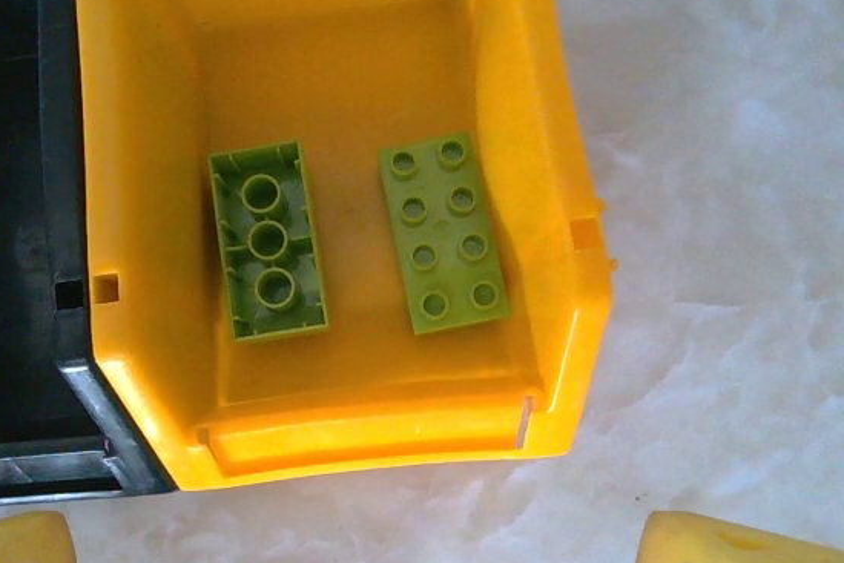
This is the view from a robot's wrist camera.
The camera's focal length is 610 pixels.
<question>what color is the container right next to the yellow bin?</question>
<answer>Black</answer>
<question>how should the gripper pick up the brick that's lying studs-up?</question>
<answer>Come straight down and pinch it across its two long sides.</answer>
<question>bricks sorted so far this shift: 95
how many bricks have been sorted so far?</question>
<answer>95 bricks</answer>
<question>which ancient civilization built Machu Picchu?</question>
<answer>The Inca</answer>
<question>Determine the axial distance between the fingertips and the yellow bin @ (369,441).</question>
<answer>75 millimeters.</answer>
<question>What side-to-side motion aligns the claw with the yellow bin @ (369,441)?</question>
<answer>Right: 4 millimeters.</answer>
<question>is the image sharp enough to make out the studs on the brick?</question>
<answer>Yes, it's a bit soft and grainy but the studs are clear.</answer>
